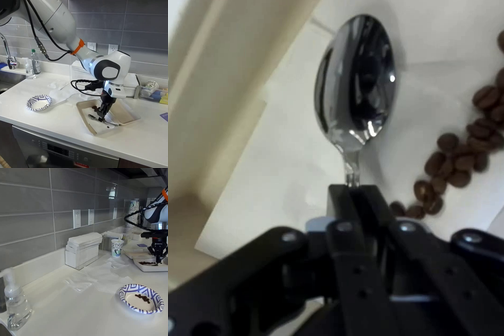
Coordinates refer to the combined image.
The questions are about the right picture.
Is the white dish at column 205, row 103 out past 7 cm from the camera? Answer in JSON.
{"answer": true}
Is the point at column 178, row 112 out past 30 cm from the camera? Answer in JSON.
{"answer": false}
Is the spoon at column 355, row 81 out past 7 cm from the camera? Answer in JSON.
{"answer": true}
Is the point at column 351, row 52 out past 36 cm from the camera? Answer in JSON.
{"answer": false}
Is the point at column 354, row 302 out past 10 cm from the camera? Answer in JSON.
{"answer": false}
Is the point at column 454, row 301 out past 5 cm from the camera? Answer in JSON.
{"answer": true}
